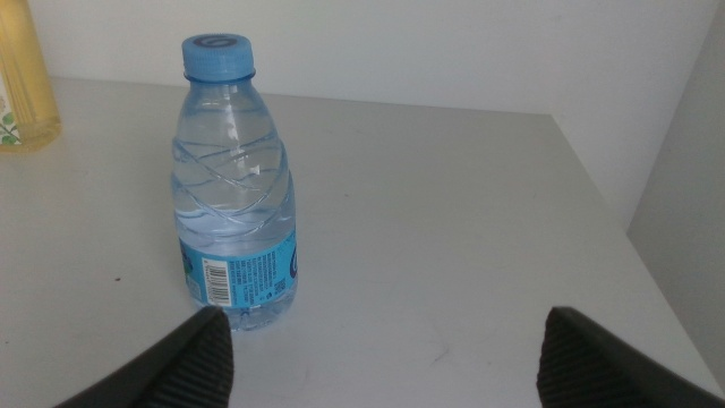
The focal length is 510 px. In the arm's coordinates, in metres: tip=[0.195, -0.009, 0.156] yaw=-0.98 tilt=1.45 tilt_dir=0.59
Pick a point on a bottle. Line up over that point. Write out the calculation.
Bottle: at (232, 188)
Going straight down, the gripper lands: below the picture
Offset right in the picture ≈ -0.070 m
Offset up in the picture ≈ 0.137 m
Picture right, in the arm's axes = (cos(yaw), sin(yaw)) = (cos(-0.98), sin(-0.98)) = (0.557, -0.830)
Picture up, in the arm's axes = (-sin(yaw), cos(yaw)) = (0.830, 0.557)
Move = offset right × picture right + offset up × picture up = -0.070 × (0.557, -0.830) + 0.137 × (0.830, 0.557) = (0.075, 0.134) m
New position = tip + move = (0.195, -0.009) + (0.075, 0.134) = (0.270, 0.125) m
Length of the move = √(0.075² + 0.134²) = 0.154 m
Lined up before the move (within 0.02 m)? 0.154 ≥ 0.02, so no
